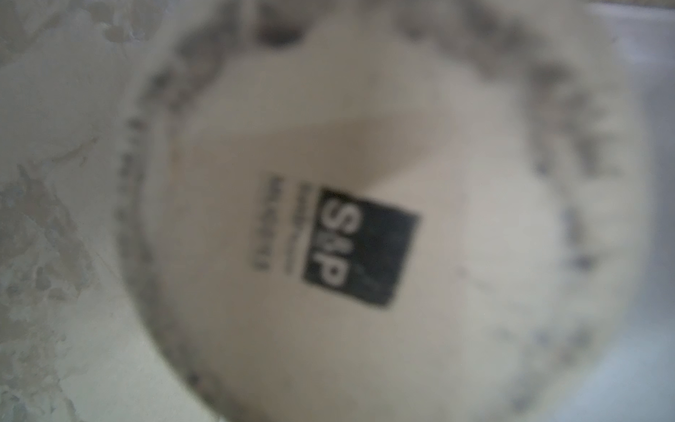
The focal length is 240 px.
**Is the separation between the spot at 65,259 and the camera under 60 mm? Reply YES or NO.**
NO

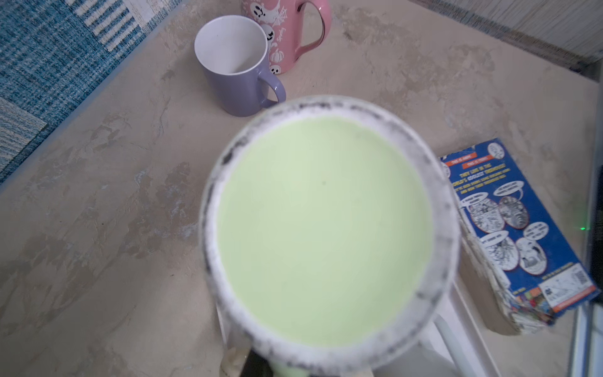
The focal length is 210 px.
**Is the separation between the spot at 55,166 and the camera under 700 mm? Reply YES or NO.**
YES

